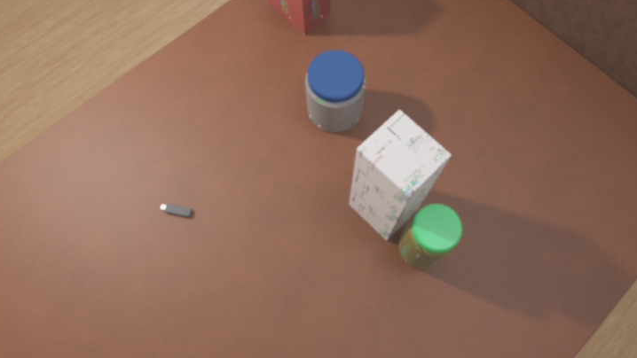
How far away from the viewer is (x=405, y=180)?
0.48m

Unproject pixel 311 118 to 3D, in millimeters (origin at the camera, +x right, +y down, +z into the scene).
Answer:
(-9, -91, 718)

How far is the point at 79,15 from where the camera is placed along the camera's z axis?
173.2cm

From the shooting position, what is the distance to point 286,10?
772 millimetres

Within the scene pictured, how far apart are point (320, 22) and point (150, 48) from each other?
3.538ft

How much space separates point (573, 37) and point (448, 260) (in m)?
0.44

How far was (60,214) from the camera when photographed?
69.0 centimetres

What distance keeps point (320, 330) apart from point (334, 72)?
344 mm

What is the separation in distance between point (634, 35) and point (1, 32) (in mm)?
1890

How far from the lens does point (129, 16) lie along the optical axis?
5.670 feet

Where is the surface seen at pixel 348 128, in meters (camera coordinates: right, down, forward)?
(0.045, -0.077, 0.717)

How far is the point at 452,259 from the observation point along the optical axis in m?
0.66

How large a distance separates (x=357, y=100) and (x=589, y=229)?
0.38m

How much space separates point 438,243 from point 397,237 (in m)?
0.12

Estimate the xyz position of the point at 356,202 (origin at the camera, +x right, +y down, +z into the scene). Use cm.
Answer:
(5.2, 3.2, 64.8)

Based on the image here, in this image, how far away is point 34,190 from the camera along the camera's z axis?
2.307 ft

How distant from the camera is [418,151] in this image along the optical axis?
49.5cm

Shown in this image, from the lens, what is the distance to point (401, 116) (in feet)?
1.67
